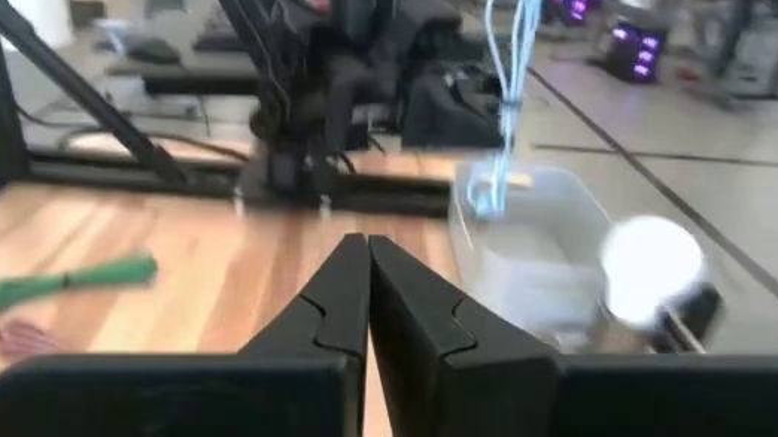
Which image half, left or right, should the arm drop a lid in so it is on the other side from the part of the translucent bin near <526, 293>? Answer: left
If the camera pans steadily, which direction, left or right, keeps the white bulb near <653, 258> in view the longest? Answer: right
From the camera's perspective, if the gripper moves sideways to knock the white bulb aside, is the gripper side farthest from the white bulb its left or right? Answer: left
